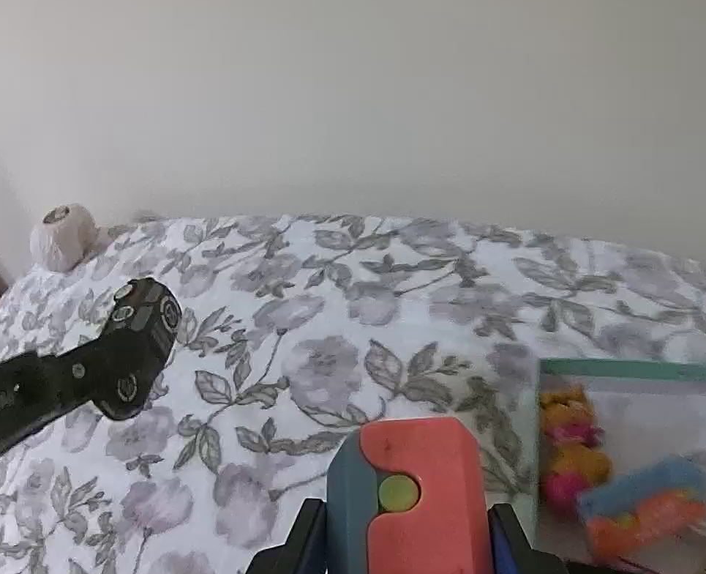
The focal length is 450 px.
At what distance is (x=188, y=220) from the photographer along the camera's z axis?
61.0 cm

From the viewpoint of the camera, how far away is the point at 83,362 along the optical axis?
0.462 ft

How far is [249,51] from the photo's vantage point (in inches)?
18.03

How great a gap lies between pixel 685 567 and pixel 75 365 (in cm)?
31.2

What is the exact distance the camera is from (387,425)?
11.5 centimetres

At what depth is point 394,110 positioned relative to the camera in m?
0.440

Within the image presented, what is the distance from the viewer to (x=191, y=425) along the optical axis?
325 millimetres

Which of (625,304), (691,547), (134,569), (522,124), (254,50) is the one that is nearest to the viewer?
(691,547)

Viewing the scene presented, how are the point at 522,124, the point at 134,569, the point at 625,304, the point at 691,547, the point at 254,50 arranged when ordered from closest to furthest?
the point at 691,547 → the point at 134,569 → the point at 625,304 → the point at 522,124 → the point at 254,50

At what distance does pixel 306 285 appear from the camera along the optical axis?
42.5 cm

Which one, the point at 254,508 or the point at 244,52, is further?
the point at 244,52

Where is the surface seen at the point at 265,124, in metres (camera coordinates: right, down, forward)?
(-0.106, -0.199, 0.511)

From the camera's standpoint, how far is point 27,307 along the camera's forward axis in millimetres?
586

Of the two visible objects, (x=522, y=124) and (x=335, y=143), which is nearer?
(x=522, y=124)

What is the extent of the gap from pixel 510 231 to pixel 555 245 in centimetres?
4.8

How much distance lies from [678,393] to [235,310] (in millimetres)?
383

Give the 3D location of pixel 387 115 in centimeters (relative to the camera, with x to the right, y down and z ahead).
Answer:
(3.1, -18.1, 44.7)

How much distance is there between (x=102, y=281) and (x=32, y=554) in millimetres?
374

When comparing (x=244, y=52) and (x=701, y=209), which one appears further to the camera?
(x=244, y=52)

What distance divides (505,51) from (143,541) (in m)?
0.494

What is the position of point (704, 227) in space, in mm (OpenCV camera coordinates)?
(348, -85, 355)

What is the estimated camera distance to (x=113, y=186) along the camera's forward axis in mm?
672

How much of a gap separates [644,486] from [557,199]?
0.319m
